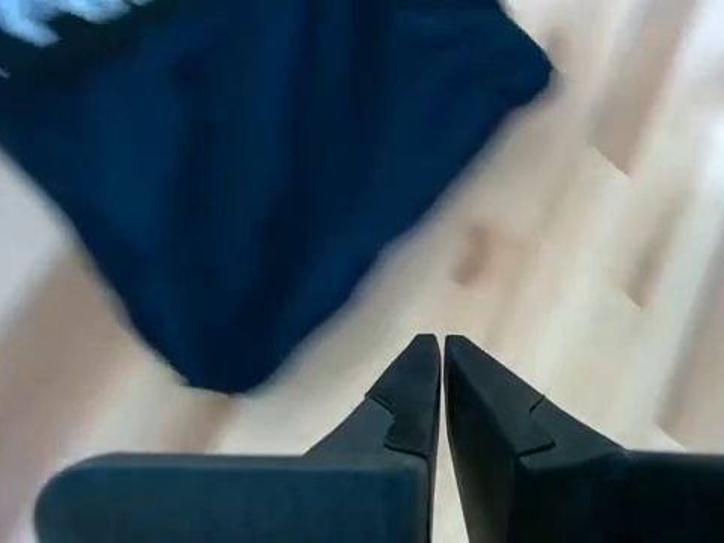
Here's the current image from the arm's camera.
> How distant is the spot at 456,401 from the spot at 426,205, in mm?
156
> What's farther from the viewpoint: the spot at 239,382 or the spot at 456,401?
spot at 239,382
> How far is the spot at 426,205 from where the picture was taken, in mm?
232
